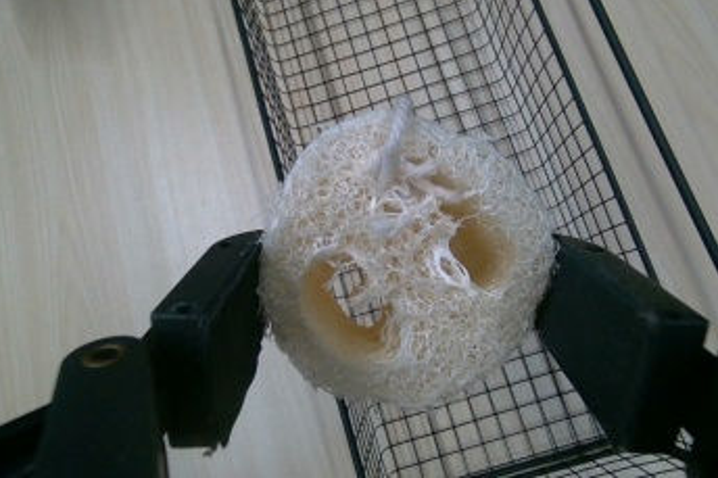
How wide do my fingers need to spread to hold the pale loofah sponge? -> 4.9 cm.
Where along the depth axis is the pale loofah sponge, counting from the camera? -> 7.6 cm.
